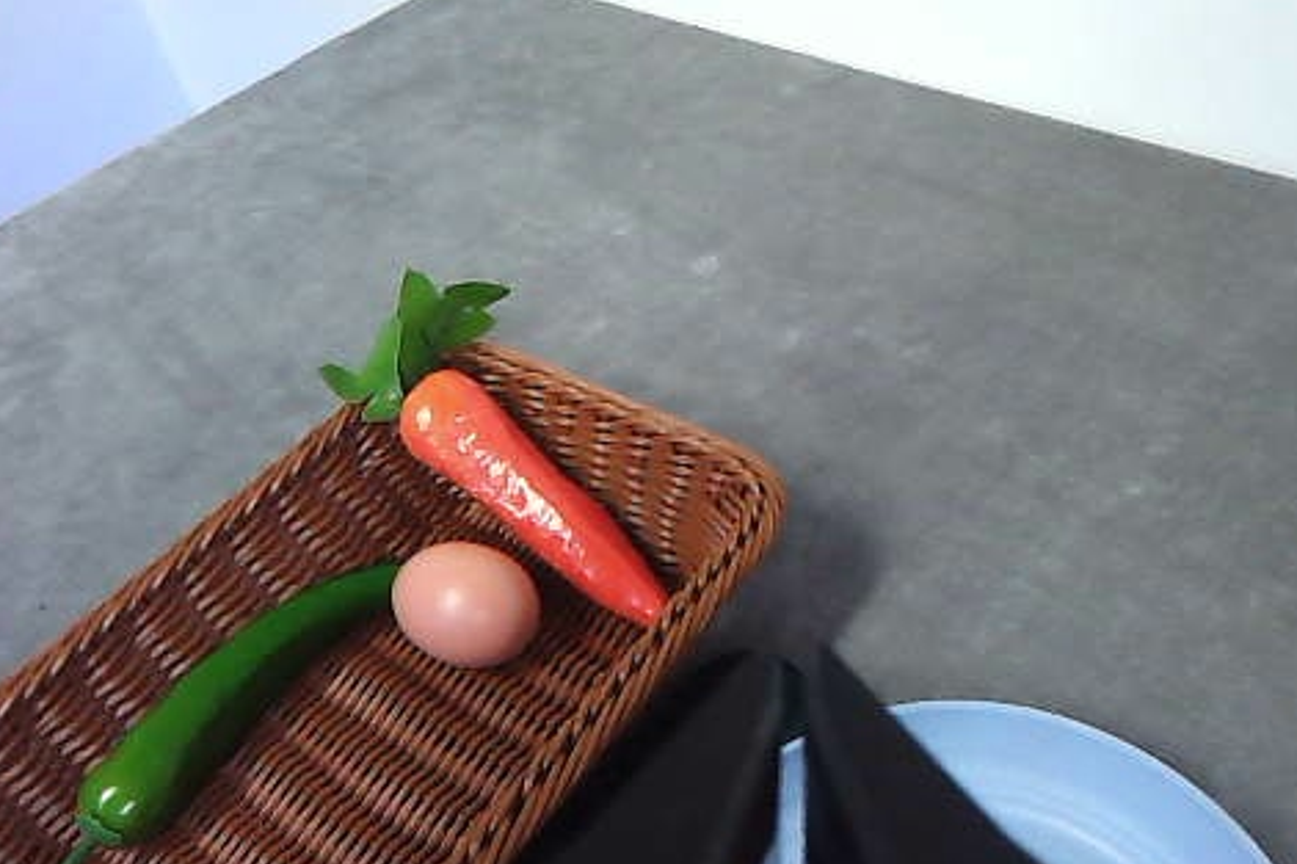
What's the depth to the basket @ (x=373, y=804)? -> Approximately 427 millimeters.
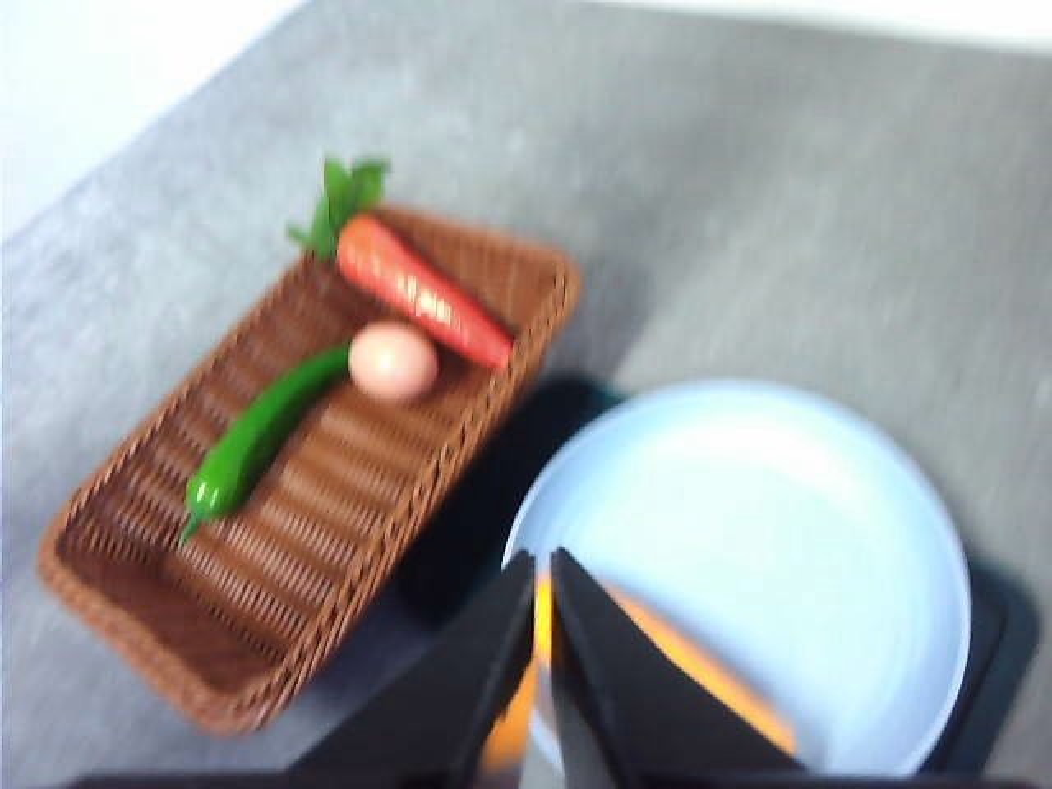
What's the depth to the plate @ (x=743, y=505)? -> Approximately 368 millimeters.
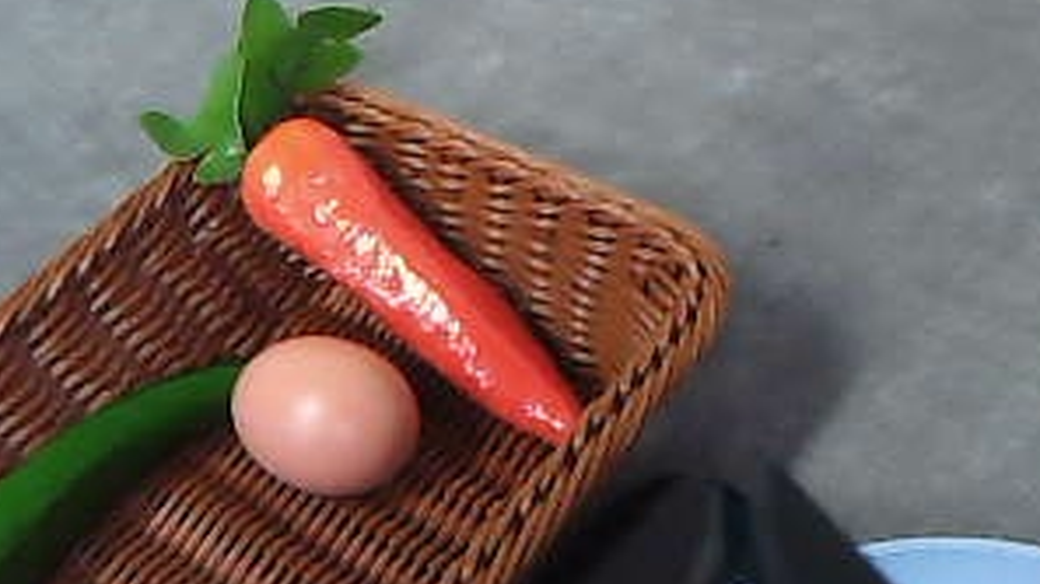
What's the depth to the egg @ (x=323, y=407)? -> Approximately 440 millimeters.
